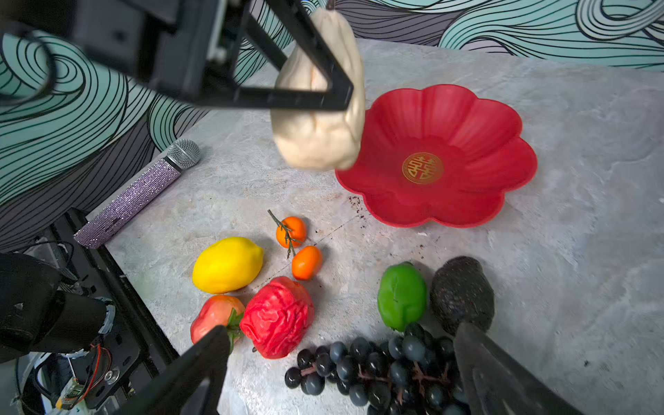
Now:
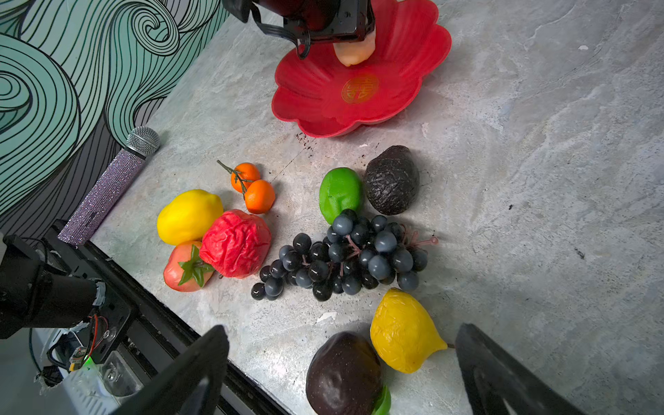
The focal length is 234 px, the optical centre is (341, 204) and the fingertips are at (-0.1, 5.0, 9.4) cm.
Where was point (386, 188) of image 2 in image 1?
[464, 317]
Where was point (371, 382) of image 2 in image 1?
out of view
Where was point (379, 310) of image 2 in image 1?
out of view
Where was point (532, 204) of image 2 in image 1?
[611, 369]
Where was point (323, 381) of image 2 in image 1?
out of view
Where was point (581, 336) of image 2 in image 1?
out of view
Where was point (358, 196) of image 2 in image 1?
[423, 304]
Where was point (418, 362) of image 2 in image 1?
out of view
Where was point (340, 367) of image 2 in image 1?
out of view
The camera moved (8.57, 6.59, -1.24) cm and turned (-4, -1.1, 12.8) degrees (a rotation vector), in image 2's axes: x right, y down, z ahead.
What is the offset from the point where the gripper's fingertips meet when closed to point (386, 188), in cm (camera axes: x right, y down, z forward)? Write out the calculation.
In image 1: (464, 317)
Lens distortion: small
Corrected for the turn = (464, 317) rotated by (4, 1.1, -12.8) degrees = (486, 269)
Parallax in x = 486 - 386 = 100 px
Pixels from centre = 486 - 341 = 145 px
Depth = (focal length · move right - pixels from centre · move ahead) / parallax = (234 · 8.57 - 145 · (-1.24)) / 100 = (2005.38 - (-179.8)) / 100 = 2185.18 / 100 = 21.9 cm
Right of the camera = (x - centre x) · depth / focal length = (386 - 341) · 21.9 / 234 = 4.2 cm
Down from the camera = (y - centre y) · depth / focal length = (188 - 204) · 21.9 / 234 = -1.5 cm
From the fingertips = (right, down, depth) - fingertips = (4.2, -1.5, 21.9) - (-0.1, 5.0, 9.4) = (4.3, -6.5, 12.5) cm
Would the fingertips close on that exact spot? no
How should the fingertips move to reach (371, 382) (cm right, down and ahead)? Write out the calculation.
In image 1: out of view, so can't triangulate
Depth by eye ≈ 16.9 cm
Right of the camera ≈ 2.1 cm
Down from the camera ≈ 12.1 cm
From the fingertips = (right, down, depth) - fingertips = (2.1, 12.1, 16.9) - (-0.1, 5.0, 9.4) = (2.2, 7.1, 7.5) cm
Would the fingertips close on that exact spot? no
